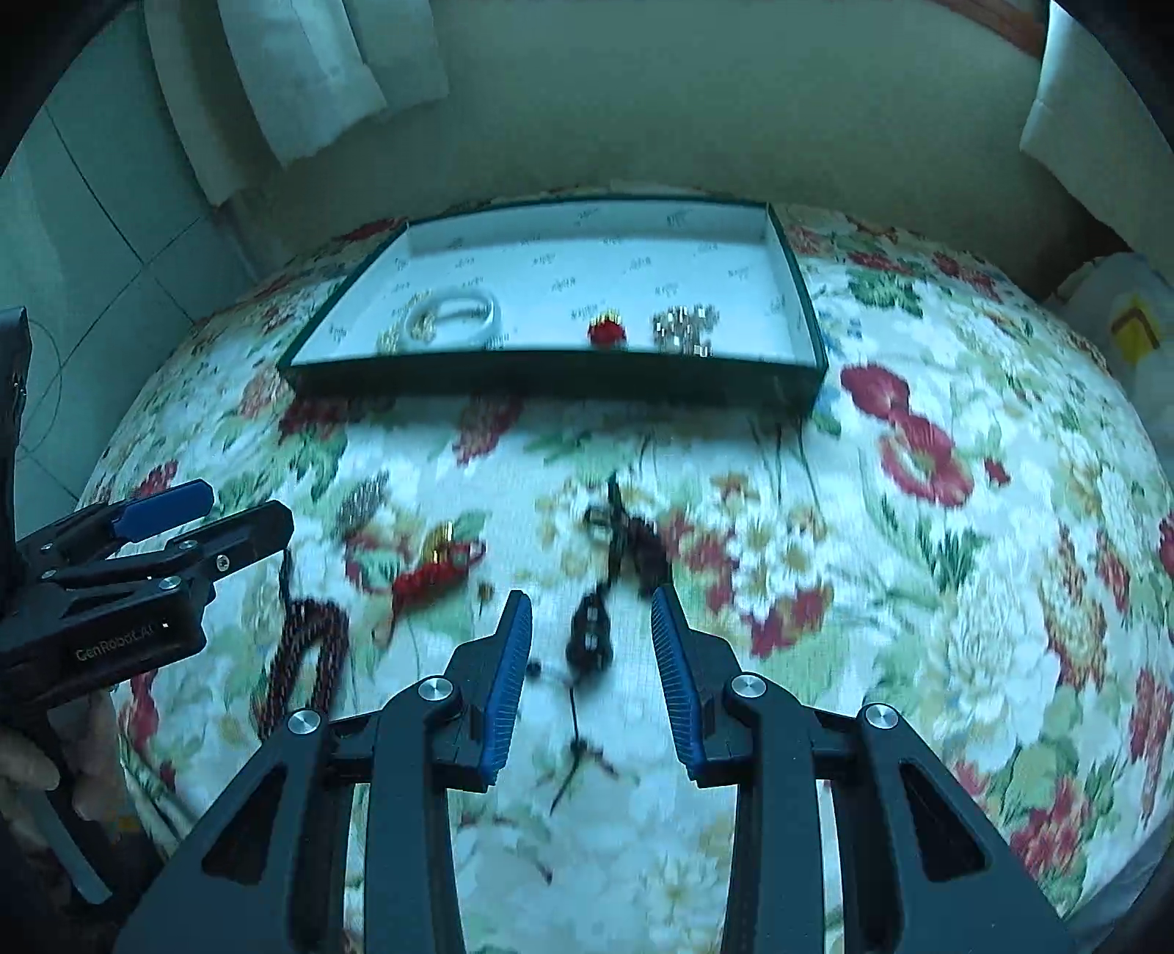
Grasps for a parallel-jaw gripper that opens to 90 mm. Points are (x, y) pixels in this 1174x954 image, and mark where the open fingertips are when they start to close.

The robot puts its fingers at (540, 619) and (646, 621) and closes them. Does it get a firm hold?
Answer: Yes

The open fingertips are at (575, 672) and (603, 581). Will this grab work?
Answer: No

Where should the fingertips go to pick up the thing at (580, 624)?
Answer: [[540, 630], [639, 619]]

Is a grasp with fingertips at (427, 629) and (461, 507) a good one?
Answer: Yes

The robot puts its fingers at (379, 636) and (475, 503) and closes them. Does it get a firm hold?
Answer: Yes

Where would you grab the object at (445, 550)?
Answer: [[406, 511], [475, 630]]

